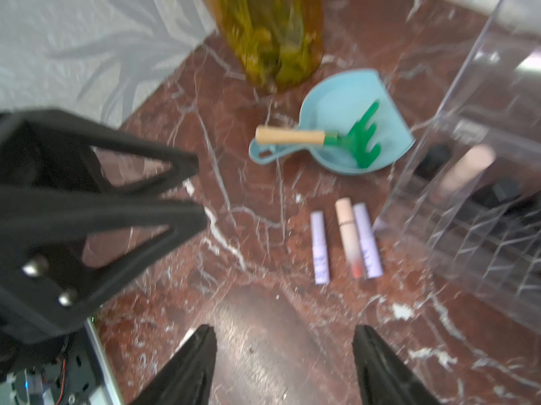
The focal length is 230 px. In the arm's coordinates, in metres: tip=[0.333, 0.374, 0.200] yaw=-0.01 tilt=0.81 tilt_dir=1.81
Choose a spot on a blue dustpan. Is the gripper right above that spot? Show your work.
Blue dustpan: pixel (337, 102)
Where the gripper would land: (326, 302)
Error right in the picture ≈ 0.030 m
Error up in the picture ≈ 0.259 m
Picture right, in the arm's axes = (cos(yaw), sin(yaw)) = (cos(-0.01), sin(-0.01)) = (1.000, -0.010)
Picture up, in the arm's axes = (-sin(yaw), cos(yaw)) = (0.010, 1.000)
Move = error right × picture right + error up × picture up = 0.030 × (1.000, -0.010) + 0.259 × (0.010, 1.000) = (0.033, 0.259) m
New position = tip + move = (0.333, 0.374) + (0.033, 0.259) = (0.366, 0.633) m
Distance to move = √(0.033² + 0.259²) = 0.261 m
Lined up (within 0.02 m)? 0.261 ≥ 0.02, so no
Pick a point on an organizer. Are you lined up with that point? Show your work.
Organizer: pixel (528, 102)
Where the gripper would land: (326, 302)
Error right in the picture ≈ 0.253 m
Error up in the picture ≈ 0.216 m
Picture right, in the arm's axes = (cos(yaw), sin(yaw)) = (cos(-0.01), sin(-0.01)) = (1.000, -0.010)
Picture up, in the arm's axes = (-sin(yaw), cos(yaw)) = (0.010, 1.000)
Move = error right × picture right + error up × picture up = 0.253 × (1.000, -0.010) + 0.216 × (0.010, 1.000) = (0.255, 0.213) m
New position = tip + move = (0.333, 0.374) + (0.255, 0.213) = (0.588, 0.587) m
Distance to move = √(0.255² + 0.213²) = 0.332 m
Lined up (within 0.02 m)? 0.332 ≥ 0.02, so no
